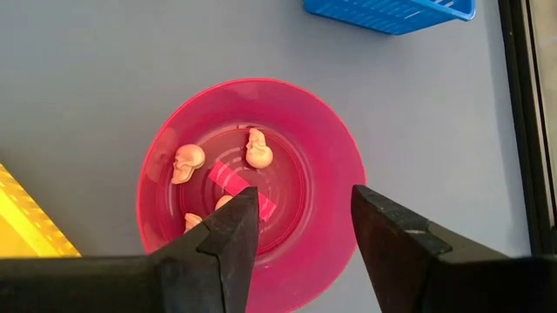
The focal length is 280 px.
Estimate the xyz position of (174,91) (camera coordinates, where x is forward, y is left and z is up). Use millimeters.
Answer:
(170, 63, 39)

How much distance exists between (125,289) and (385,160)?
0.699ft

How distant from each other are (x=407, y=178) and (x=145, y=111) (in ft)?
0.644

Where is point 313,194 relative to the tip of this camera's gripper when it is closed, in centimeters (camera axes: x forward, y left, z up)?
(8.2, -1.2, -0.7)

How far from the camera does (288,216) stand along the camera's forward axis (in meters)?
0.187

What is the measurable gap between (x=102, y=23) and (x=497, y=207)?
34.2 cm

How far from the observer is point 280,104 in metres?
0.162

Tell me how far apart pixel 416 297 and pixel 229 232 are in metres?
0.047

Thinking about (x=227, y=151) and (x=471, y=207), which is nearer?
(x=227, y=151)

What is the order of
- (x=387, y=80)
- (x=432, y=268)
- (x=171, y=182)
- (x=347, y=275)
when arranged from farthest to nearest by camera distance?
(x=387, y=80), (x=347, y=275), (x=171, y=182), (x=432, y=268)

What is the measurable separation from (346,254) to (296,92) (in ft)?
0.301

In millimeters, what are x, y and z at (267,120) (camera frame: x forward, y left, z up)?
(178, 7, 22)

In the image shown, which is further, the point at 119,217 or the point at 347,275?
the point at 347,275

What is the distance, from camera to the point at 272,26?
196mm

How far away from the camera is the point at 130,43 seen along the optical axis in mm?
163

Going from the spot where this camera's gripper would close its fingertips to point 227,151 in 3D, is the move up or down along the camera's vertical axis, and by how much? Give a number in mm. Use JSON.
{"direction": "up", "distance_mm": 21}

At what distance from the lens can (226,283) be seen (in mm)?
63

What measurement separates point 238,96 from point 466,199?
0.727ft

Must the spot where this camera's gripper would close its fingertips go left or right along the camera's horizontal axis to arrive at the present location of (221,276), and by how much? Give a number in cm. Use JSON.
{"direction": "left", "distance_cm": 2.3}

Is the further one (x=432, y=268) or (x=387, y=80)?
(x=387, y=80)

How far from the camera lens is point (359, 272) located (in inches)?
8.05

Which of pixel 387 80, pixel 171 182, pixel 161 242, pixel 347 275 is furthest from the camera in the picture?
pixel 387 80

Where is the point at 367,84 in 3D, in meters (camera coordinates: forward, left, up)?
(0.222, -0.069, 0.056)

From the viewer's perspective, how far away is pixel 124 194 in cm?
15.6

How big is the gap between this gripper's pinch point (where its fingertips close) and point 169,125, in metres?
0.071

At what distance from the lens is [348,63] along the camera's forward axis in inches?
8.54

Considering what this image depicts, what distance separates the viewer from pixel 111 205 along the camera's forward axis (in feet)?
0.501
